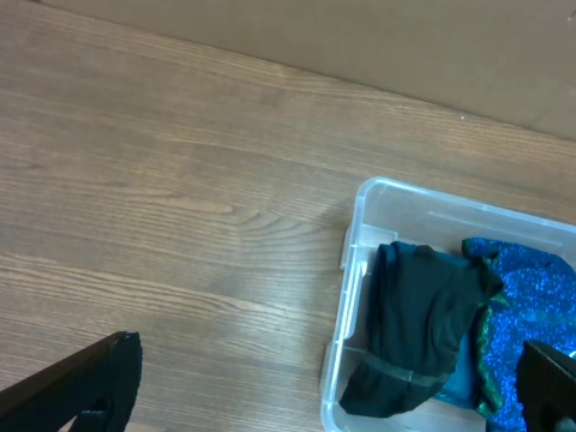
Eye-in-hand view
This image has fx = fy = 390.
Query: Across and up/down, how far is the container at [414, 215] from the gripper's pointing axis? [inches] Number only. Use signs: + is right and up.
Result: (4.3, -5.7)
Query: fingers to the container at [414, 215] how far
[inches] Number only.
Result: 16.7
